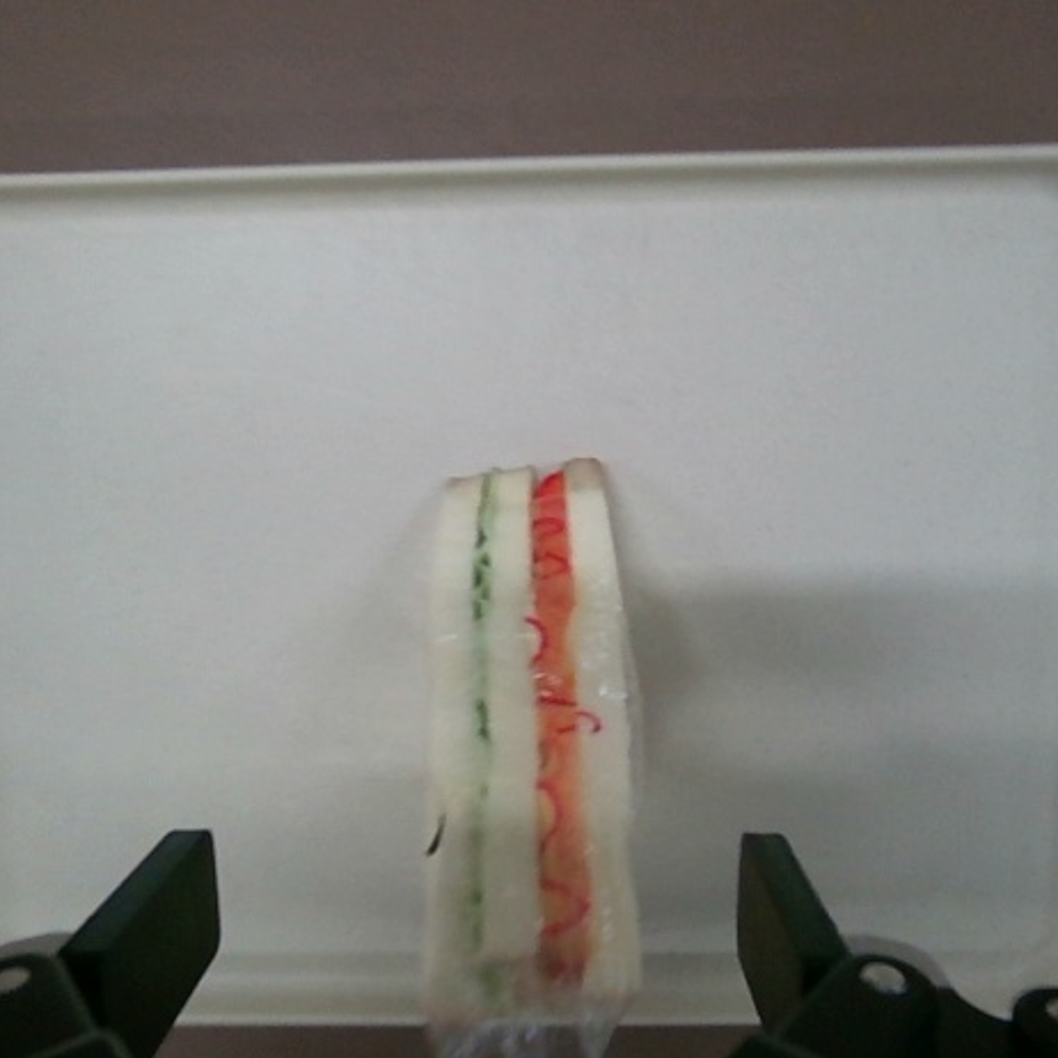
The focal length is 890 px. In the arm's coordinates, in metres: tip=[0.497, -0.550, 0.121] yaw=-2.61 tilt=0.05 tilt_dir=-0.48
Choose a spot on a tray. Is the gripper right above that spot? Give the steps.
Tray: pixel (912, 413)
Where the gripper would land: (505, 752)
Offset right in the image ≈ 0.117 m
Offset up in the image ≈ 0.083 m
Image right, in the arm's axes = (cos(yaw), sin(yaw)) = (cos(-2.61), sin(-2.61)) = (-0.862, -0.507)
Image up, in the arm's axes = (-sin(yaw), cos(yaw)) = (0.507, -0.862)
Move = offset right · image right + offset up · image up = 0.117 · (-0.862, -0.507) + 0.083 · (0.507, -0.862) = (-0.059, -0.131) m
Goal = tip + move = (0.497, -0.550) + (-0.059, -0.131) = (0.438, -0.681) m
Distance to move = √((-0.059)² + (-0.131)²) = 0.144 m
Lined up (within 0.02 m)? 0.144 ≥ 0.02, so no
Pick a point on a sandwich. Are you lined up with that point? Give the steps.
Sandwich: pixel (530, 756)
Where the gripper would land: (505, 752)
Offset right in the image ≈ 0.005 m
Offset up in the image ≈ -0.001 m
Image right, in the arm's axes = (cos(yaw), sin(yaw)) = (cos(-2.61), sin(-2.61)) = (-0.862, -0.507)
Image up, in the arm's axes = (-sin(yaw), cos(yaw)) = (0.507, -0.862)
Move = offset right · image right + offset up · image up = 0.005 · (-0.862, -0.507) + (-0.001) · (0.507, -0.862) = (-0.005, -0.002) m
Goal = tip + move = (0.497, -0.550) + (-0.005, -0.002) = (0.492, -0.552) m
Distance to move = √((-0.005)² + (-0.002)²) = 0.005 m
Lined up (within 0.02 m)? 0.005 < 0.02, so yes
